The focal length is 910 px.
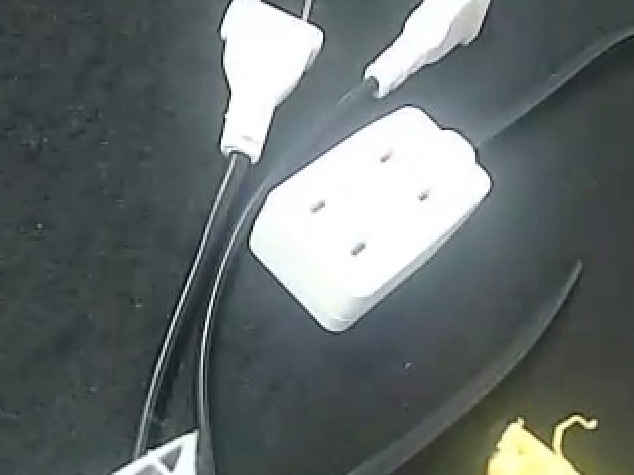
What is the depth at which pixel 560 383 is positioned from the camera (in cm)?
20.3

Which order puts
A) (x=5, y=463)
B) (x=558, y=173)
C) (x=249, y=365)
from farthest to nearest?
1. (x=558, y=173)
2. (x=249, y=365)
3. (x=5, y=463)

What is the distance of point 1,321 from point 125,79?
0.066 m

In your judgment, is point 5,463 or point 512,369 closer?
point 5,463

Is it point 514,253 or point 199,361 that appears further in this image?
point 514,253

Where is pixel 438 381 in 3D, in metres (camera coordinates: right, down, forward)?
(0.026, 0.031, 0.195)

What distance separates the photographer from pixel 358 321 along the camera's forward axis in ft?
0.647

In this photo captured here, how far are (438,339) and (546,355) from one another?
26 mm

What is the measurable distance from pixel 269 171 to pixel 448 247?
0.045 meters

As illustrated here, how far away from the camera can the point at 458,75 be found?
0.784 ft

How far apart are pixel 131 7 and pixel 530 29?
107 mm

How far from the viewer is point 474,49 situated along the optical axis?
24.5cm

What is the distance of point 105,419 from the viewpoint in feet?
0.567

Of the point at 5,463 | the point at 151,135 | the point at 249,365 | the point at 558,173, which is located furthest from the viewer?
the point at 558,173

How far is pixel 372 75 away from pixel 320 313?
0.066 metres

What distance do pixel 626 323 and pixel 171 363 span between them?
0.107 meters

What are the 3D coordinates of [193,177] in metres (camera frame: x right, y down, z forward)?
(-0.028, -0.013, 0.203)

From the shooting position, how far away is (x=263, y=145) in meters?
0.210

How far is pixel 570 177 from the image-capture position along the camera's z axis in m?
0.233

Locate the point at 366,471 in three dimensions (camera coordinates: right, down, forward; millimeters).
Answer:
(10, 47, 180)

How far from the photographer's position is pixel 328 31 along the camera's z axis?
23.5cm

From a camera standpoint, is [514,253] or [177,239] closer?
[177,239]

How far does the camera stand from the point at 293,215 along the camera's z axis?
18.2 cm
